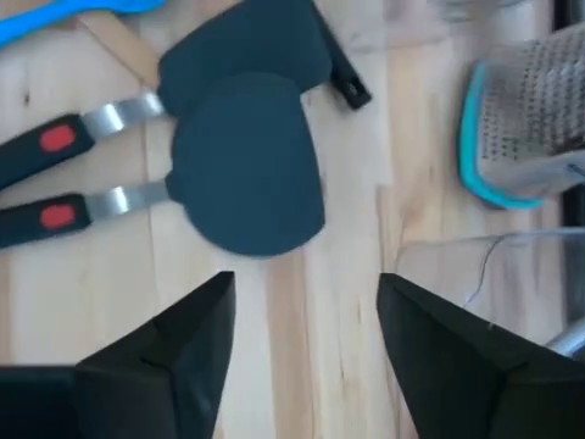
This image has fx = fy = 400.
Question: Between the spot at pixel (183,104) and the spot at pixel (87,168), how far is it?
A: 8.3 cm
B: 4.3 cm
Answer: A

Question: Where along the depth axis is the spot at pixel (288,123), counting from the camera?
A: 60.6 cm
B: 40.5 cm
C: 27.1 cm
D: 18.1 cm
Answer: C

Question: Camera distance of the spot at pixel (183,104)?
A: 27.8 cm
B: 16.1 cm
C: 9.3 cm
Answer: A

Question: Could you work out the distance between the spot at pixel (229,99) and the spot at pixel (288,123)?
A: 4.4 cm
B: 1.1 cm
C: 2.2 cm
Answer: A

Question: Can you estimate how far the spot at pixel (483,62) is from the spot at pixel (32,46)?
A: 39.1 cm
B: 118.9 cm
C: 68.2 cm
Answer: A

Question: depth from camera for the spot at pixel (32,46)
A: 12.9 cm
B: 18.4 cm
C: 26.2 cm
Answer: C

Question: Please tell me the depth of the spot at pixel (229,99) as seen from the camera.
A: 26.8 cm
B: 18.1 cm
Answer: A

